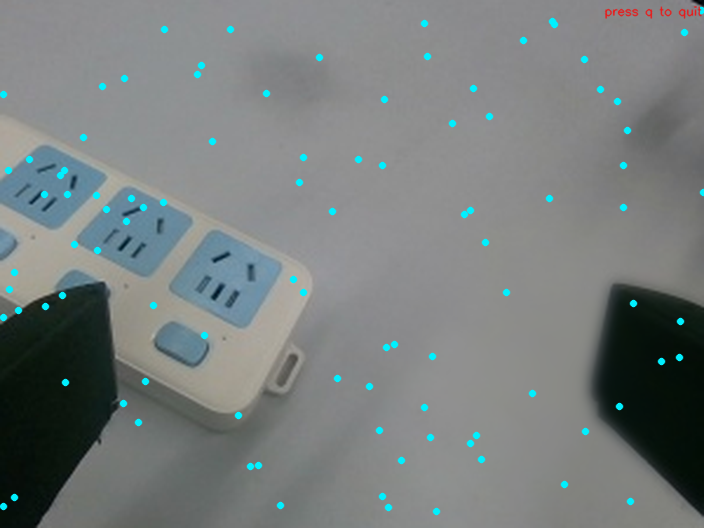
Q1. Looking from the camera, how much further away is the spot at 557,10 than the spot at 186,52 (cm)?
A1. 12.9

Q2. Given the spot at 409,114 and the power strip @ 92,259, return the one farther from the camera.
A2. spot at 409,114

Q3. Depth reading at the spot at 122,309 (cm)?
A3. 17.9

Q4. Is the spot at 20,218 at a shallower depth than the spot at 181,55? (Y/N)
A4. Y.

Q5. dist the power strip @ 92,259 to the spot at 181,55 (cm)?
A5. 16.7

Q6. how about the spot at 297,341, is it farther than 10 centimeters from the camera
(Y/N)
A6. Y.

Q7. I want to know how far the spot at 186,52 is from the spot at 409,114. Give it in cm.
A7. 14.1

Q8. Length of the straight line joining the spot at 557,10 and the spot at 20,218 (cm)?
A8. 42.6

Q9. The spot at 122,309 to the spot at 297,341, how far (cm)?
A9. 7.5

